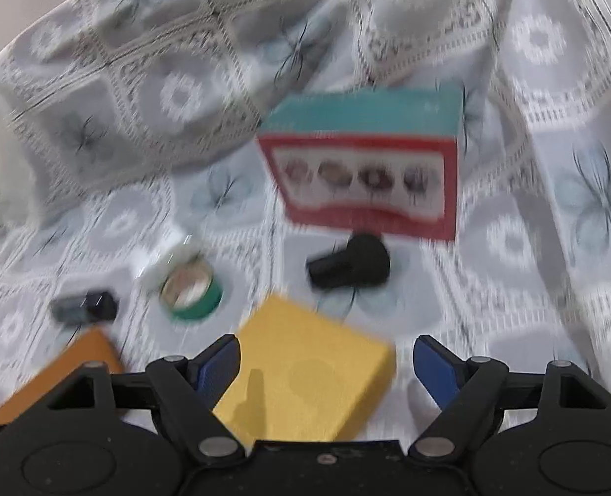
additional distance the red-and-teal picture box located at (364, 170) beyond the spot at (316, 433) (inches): 3.2
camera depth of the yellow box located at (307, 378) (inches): 7.0
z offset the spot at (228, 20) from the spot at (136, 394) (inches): 7.8
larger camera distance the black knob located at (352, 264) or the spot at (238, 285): spot at (238, 285)
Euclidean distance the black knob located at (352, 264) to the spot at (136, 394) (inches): 7.0
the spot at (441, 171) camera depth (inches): 8.4
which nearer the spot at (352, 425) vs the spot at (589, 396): spot at (589, 396)
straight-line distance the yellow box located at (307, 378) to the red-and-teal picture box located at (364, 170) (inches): 5.4
